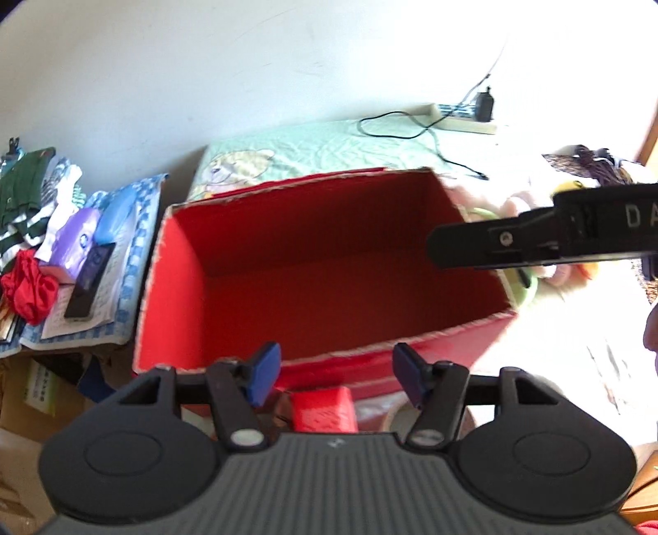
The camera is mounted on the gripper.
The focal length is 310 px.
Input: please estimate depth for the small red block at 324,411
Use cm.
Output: 21.4
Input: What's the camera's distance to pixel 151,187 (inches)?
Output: 22.6
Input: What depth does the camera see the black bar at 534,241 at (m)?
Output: 0.089
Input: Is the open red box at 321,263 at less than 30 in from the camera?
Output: yes
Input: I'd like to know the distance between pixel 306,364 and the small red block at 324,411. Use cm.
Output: 5.0
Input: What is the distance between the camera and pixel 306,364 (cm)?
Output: 19.3
